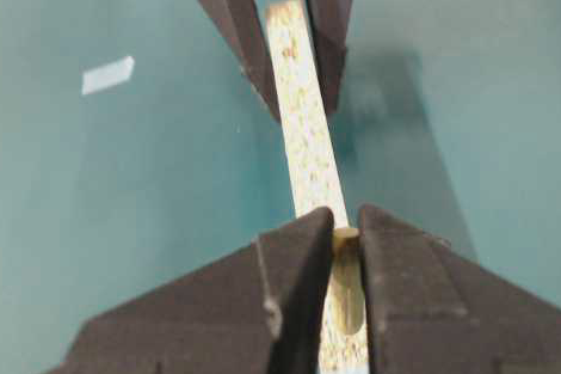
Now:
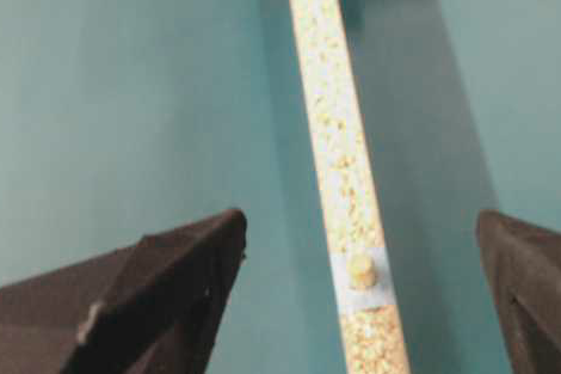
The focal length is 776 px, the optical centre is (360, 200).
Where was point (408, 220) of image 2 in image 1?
hidden
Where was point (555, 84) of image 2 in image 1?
[552, 207]
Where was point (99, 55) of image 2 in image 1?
[93, 190]
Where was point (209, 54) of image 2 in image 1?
[203, 186]
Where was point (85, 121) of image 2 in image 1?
[74, 253]
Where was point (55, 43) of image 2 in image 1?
[50, 179]
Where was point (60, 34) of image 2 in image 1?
[56, 170]
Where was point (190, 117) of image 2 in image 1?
[180, 248]
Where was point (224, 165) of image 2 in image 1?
hidden
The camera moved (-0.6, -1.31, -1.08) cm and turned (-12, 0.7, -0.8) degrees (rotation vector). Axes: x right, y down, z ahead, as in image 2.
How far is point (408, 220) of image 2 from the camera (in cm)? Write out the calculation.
In image 1: hidden, so can't triangulate
Depth ~ 28.7 cm
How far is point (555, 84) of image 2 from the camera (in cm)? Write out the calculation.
In image 1: (552, 207)
Lens distortion: small
With the camera's turn undone = (552, 207) rotated by (12, -0.7, 0.8) degrees = (547, 45)
Parallax in y = 45 - 84 = -39 px
Pixels from centre = 45 - 200 = -155 px
Depth = (focal length * move down - pixels from centre * move ahead) / parallax = (776 * (-1.31) - (-155) * (-1.08)) / (-39) = (-1016.56 - 167.4) / (-39) = -1183.96 / (-39) = 30.4 cm
